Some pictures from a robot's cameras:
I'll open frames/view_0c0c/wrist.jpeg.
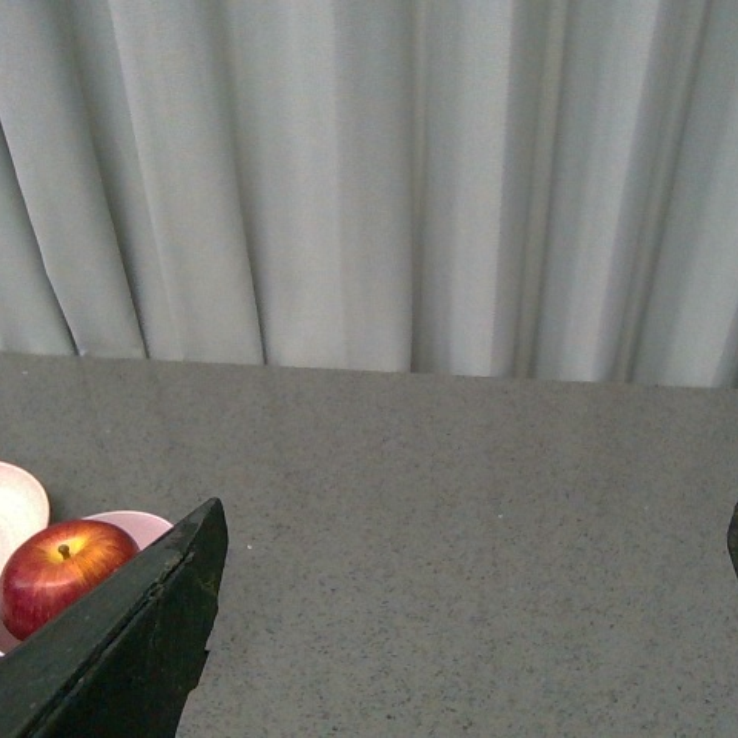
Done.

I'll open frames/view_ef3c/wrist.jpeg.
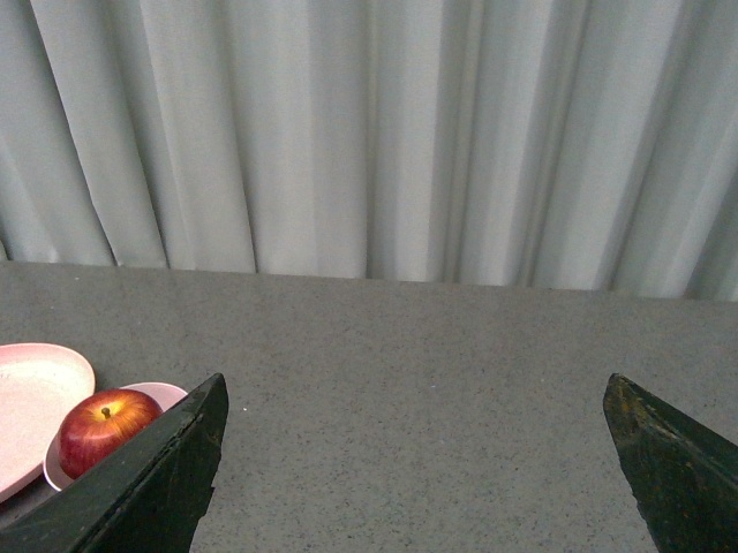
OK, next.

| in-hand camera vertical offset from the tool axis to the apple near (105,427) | Down: 20.7 centimetres |
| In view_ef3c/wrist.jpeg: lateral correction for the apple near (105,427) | Left: 21.5 centimetres |
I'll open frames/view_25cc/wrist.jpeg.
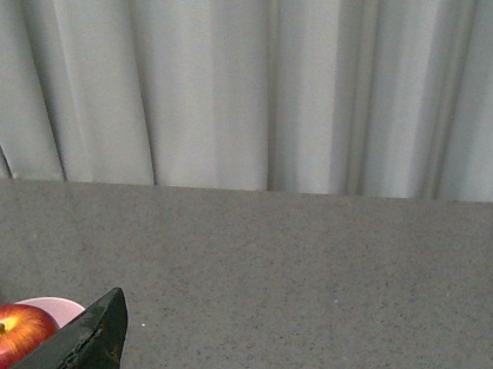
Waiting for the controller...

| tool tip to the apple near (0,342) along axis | 17.5 centimetres |
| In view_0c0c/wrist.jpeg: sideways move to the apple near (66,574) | Left: 21.3 centimetres |
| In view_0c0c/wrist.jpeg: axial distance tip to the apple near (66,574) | 17.3 centimetres |
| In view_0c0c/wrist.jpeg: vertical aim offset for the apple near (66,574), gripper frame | Down: 20.9 centimetres |
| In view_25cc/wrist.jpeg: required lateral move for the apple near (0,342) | Left |
